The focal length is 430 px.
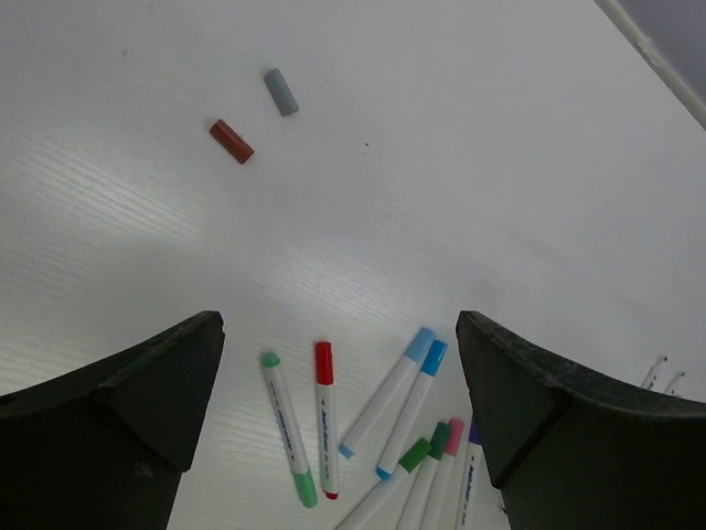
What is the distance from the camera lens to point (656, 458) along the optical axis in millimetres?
53

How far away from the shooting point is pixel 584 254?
446 mm

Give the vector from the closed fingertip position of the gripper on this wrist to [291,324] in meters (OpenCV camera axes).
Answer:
(-0.041, 0.022, 0.164)

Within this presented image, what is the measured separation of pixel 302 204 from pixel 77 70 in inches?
6.11

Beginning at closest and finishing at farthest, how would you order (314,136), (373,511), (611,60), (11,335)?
(11,335) < (314,136) < (373,511) < (611,60)

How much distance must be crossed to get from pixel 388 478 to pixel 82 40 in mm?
373

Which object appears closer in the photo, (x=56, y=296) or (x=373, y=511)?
(x=56, y=296)

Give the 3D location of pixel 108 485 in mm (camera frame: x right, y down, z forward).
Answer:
(-47, 41, 82)

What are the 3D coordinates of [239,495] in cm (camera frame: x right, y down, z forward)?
(-8.2, 15.8, 30.3)

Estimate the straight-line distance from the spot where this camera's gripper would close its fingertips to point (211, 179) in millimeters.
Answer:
179

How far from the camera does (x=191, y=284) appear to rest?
282mm

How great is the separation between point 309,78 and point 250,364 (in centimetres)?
20.8

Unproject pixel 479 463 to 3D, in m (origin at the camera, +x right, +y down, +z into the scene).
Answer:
(0.114, 0.177, 0.397)

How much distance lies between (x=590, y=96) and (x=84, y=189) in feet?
1.513

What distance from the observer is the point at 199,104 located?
278 millimetres

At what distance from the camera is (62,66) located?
24.5 centimetres

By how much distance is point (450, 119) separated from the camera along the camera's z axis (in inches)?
14.33

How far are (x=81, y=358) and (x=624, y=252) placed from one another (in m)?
0.518

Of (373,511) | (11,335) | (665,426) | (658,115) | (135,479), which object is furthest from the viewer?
(658,115)

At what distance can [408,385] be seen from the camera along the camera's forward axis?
1.180ft

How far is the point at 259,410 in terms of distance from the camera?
1.006ft

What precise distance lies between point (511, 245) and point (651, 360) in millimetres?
265

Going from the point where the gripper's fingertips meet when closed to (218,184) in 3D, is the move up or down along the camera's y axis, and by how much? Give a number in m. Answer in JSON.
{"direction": "up", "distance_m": 0.074}

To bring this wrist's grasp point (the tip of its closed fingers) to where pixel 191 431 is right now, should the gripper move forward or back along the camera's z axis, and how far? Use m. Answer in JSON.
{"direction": "back", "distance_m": 0.028}

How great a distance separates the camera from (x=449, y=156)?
366 mm

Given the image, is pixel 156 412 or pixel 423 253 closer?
pixel 156 412

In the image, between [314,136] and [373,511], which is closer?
[314,136]
